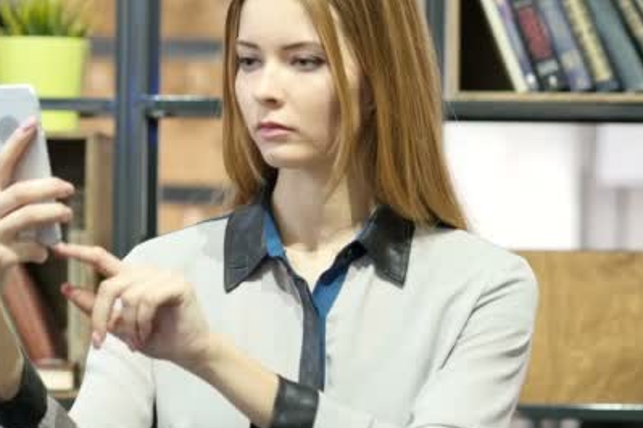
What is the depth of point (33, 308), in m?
2.43
